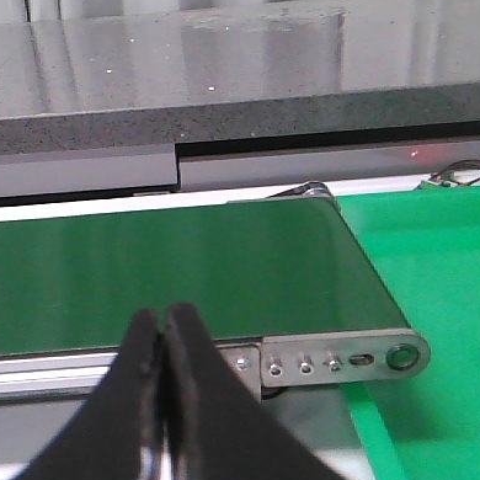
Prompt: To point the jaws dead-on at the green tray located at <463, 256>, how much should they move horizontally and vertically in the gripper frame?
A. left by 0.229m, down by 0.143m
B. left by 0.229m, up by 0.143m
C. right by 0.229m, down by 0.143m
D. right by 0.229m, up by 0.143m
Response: C.

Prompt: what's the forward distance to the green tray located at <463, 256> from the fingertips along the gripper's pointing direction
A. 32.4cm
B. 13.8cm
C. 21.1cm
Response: A.

